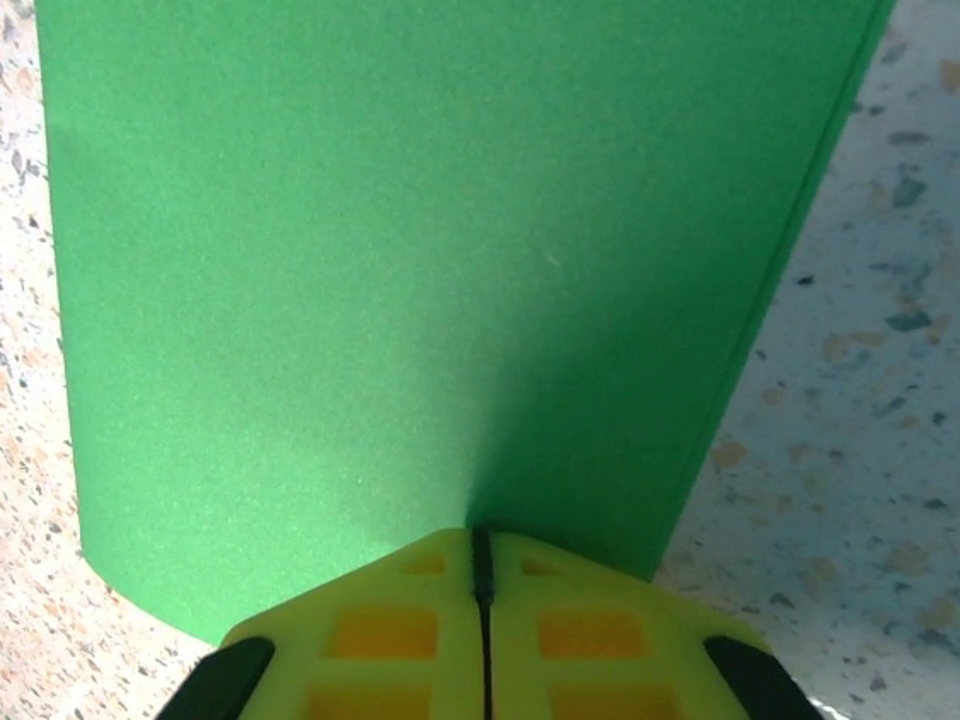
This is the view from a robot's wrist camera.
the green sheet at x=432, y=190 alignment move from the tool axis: left by 0.7 centimeters and up by 5.2 centimeters
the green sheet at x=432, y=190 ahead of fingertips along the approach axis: 0.5 centimeters
